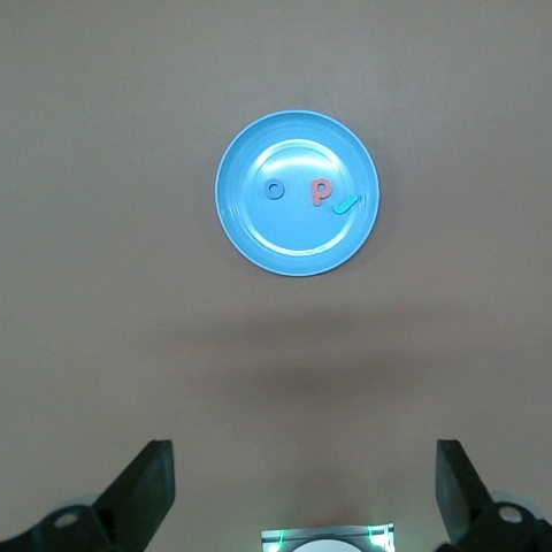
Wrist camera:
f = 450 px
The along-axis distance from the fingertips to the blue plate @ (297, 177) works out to 0.405 m.
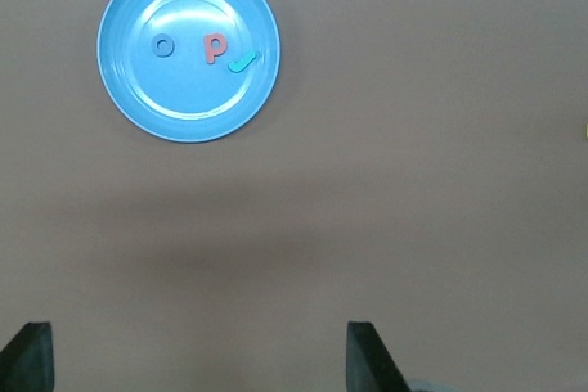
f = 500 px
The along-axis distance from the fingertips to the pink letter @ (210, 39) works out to 0.406 m.
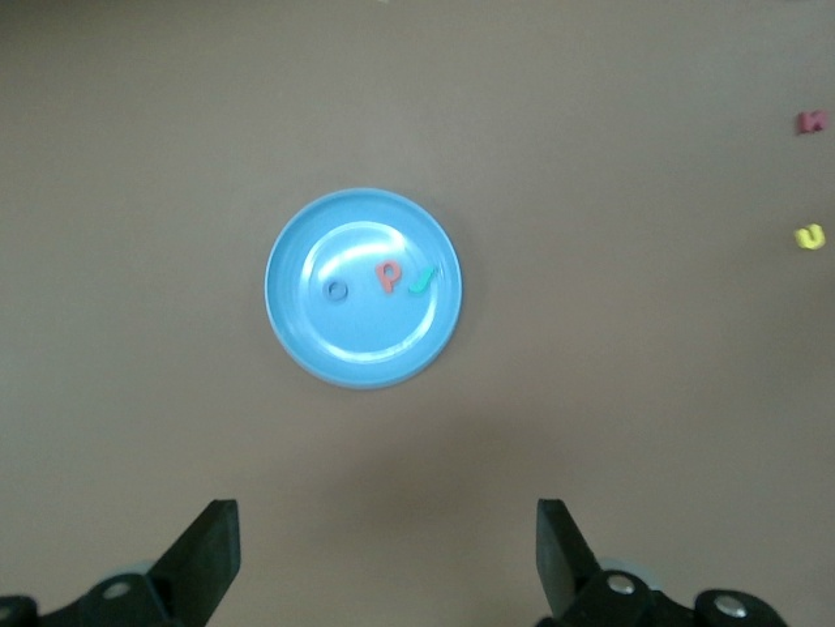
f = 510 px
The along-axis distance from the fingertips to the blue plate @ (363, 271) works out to 0.373 m.
